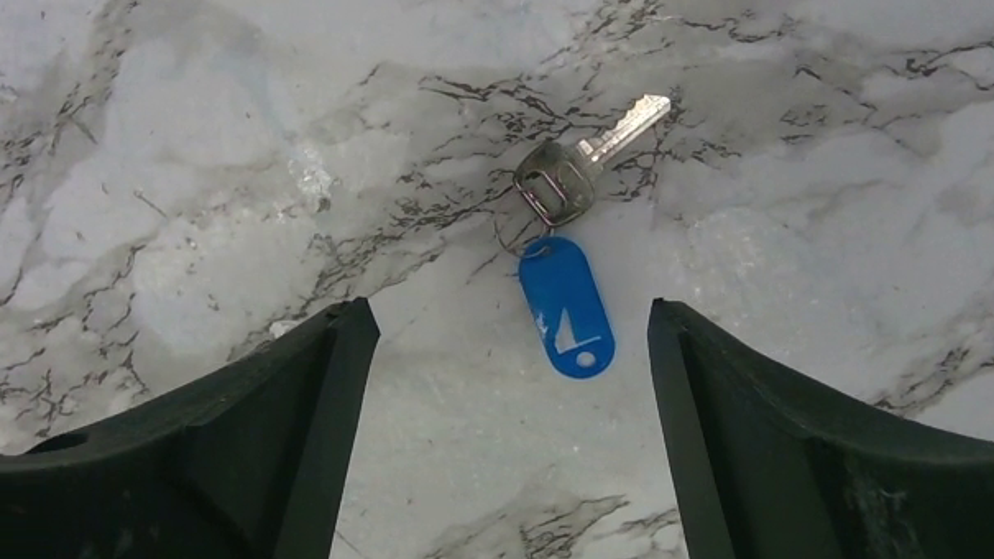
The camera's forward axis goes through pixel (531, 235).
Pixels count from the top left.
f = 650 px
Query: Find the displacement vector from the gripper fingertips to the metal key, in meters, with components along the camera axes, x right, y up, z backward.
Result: (0.014, 0.037, -0.050)
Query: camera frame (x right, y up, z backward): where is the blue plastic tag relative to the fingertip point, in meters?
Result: (0.014, 0.006, -0.054)
